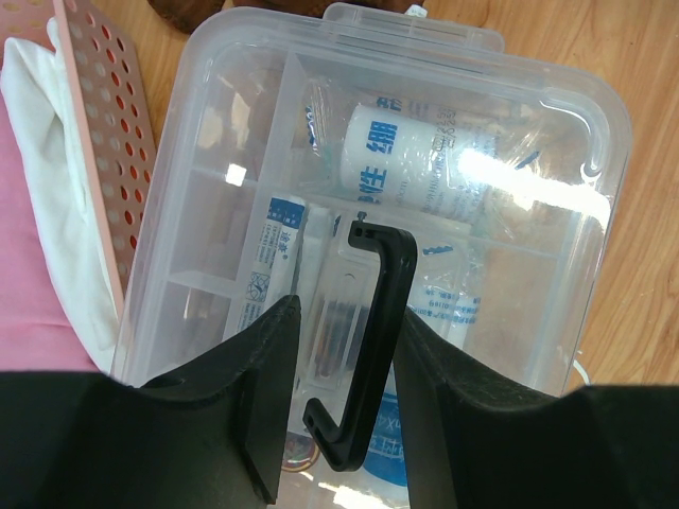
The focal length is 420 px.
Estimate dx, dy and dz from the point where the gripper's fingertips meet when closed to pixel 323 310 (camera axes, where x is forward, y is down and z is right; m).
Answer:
(0.006, 0.001, -0.008)

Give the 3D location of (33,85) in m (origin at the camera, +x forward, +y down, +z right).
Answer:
(0.212, -0.090, -0.162)

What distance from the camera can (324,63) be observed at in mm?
154

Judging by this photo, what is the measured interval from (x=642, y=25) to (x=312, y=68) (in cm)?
23.8

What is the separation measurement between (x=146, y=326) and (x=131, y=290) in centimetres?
1.7

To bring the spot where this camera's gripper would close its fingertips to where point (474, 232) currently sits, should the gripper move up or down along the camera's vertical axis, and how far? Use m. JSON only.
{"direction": "up", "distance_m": 0.028}

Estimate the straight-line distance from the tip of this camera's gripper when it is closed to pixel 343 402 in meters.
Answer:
0.04

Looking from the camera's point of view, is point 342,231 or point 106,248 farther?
point 106,248

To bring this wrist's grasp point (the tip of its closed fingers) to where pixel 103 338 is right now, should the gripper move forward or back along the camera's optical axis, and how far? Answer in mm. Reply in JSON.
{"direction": "forward", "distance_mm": 68}

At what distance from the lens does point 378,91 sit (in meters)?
0.15

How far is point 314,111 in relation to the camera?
0.512 feet

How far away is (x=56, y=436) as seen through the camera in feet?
0.10

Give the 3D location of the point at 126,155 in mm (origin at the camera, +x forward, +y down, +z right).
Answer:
(251, -63, -134)

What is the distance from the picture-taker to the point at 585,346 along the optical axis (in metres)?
0.27

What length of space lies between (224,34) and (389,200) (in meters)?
0.09

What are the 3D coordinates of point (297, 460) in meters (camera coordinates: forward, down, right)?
(0.159, 0.078, -0.019)

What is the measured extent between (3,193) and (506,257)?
26.6 cm

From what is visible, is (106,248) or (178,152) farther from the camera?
(106,248)

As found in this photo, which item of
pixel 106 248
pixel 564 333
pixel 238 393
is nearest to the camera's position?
pixel 238 393

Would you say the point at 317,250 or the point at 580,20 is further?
the point at 580,20

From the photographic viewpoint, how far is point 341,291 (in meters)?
0.15

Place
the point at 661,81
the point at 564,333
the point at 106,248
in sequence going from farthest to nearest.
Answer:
the point at 661,81 → the point at 106,248 → the point at 564,333

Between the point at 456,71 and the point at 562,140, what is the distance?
1.79 inches

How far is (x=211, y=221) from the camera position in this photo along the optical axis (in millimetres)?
165

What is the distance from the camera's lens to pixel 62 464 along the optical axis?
0.104 ft

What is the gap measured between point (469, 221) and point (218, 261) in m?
0.10

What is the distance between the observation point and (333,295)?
0.507 feet
